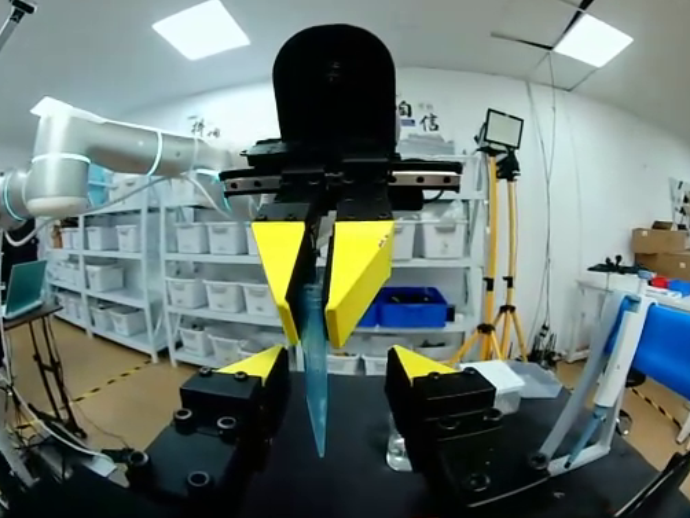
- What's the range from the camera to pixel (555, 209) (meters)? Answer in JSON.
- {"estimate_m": 2.06}
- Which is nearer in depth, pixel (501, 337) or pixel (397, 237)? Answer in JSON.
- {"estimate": "pixel (397, 237)"}
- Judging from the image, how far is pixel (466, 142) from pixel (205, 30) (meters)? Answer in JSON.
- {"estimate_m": 2.27}
